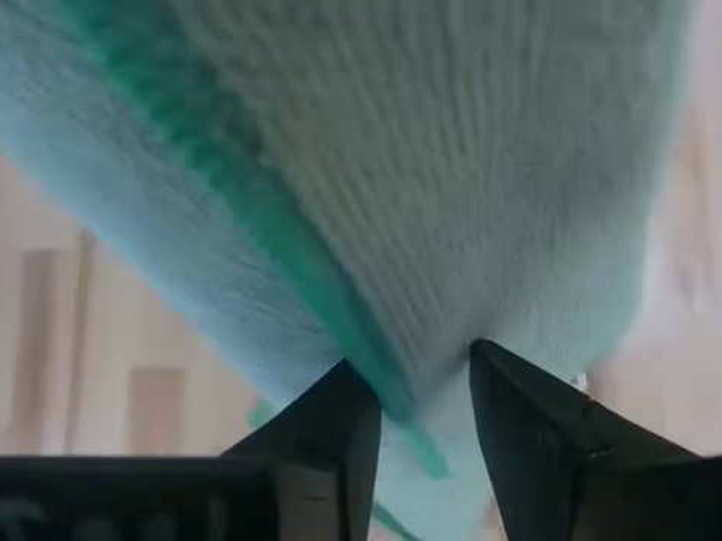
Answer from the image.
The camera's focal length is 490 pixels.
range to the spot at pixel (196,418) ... 0.276 m
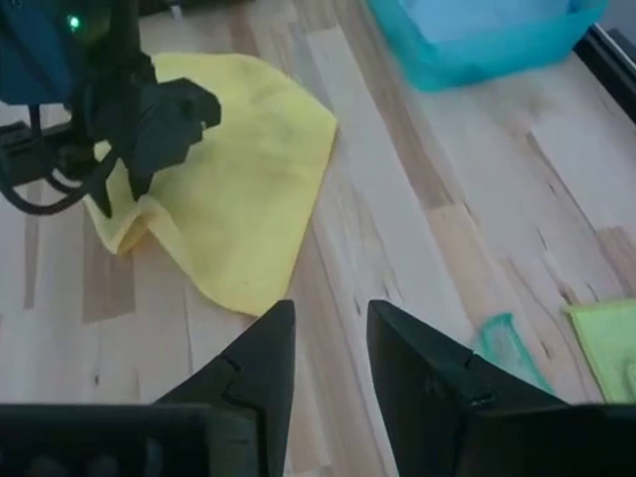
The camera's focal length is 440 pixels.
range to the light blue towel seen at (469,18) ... 0.511 m
